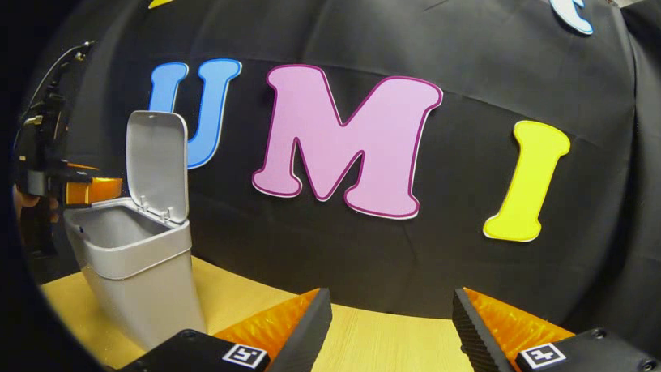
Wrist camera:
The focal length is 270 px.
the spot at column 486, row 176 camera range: 18.3 inches.
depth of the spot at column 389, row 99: 18.4 inches.
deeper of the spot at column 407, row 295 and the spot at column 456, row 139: The spot at column 407, row 295.
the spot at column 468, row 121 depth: 17.6 inches.
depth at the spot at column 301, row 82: 19.6 inches.
